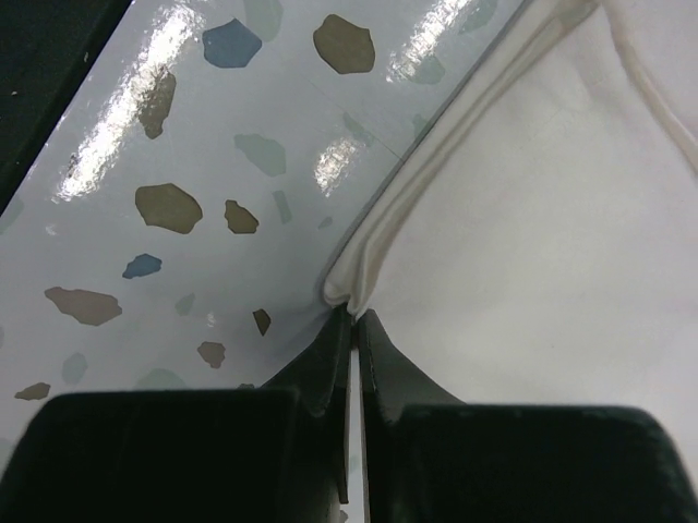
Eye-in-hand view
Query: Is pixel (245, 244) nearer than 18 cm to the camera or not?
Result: yes
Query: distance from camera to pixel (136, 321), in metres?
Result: 0.138
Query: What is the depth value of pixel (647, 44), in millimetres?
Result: 144
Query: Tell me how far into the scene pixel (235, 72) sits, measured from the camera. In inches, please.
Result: 4.7
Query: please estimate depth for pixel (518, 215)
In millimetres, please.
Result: 156
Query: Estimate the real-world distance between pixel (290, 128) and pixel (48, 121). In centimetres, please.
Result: 6.4
